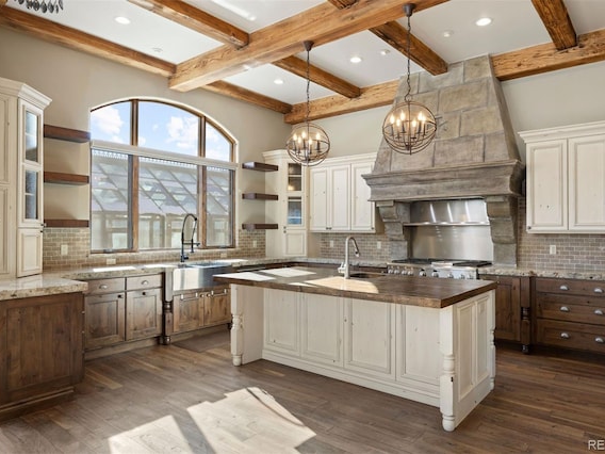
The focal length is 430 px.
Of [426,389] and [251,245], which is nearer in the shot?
[426,389]

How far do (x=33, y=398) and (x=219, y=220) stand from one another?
3688mm

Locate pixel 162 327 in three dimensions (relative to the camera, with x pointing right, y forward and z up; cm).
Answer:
(-169, 519, -121)

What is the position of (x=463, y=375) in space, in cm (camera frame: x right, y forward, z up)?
(119, 311, -110)

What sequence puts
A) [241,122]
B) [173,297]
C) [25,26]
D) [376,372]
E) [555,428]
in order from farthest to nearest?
[241,122] → [173,297] → [25,26] → [376,372] → [555,428]

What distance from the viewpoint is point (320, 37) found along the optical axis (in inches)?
164

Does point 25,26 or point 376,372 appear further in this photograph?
point 25,26

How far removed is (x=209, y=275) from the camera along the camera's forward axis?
5.53m

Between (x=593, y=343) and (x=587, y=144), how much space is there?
6.94 ft

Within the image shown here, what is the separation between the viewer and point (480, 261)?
550cm

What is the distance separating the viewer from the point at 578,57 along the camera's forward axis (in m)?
4.61

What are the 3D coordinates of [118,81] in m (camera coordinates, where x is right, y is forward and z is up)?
(-2.26, 5.33, 1.79)

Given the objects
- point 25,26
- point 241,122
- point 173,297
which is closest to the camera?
point 25,26

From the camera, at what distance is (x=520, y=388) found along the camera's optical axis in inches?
144

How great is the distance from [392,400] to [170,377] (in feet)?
6.75

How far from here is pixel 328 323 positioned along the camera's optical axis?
13.0ft

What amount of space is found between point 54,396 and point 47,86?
10.6 ft

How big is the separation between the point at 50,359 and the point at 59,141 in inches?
98.9

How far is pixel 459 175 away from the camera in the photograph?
5.12 m

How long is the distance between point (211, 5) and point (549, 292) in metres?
4.58

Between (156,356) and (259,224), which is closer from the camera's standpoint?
(156,356)

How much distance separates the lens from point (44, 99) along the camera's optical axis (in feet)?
13.6

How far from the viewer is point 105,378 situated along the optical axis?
402cm
